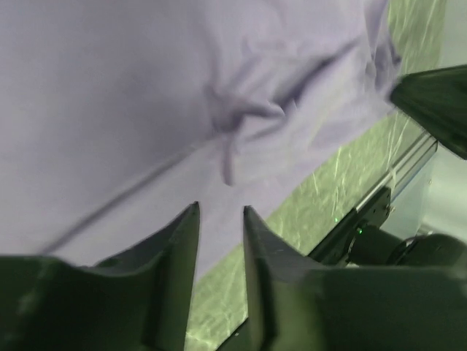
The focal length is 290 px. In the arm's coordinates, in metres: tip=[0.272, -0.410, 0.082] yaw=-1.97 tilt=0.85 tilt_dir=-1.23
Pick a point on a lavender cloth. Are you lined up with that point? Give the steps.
Lavender cloth: at (143, 106)
Spot straight below the gripper: (162, 176)
Gap right in the picture ≈ -0.009 m
Gap up in the picture ≈ 0.048 m
Picture right, in the arm's axes = (cos(yaw), sin(yaw)) = (cos(-1.97), sin(-1.97)) = (-0.389, -0.921)
Picture up, in the arm's axes = (-sin(yaw), cos(yaw)) = (0.921, -0.389)
Move = gap right · picture right + gap up · picture up = -0.009 · (-0.389, -0.921) + 0.048 · (0.921, -0.389) = (0.048, -0.010) m
New position = tip + move = (0.272, -0.410) + (0.048, -0.010) = (0.320, -0.420) m
Distance to move = √(0.048² + (-0.010)²) = 0.049 m
Lined up (within 0.02 m)? 0.049 ≥ 0.02, so no
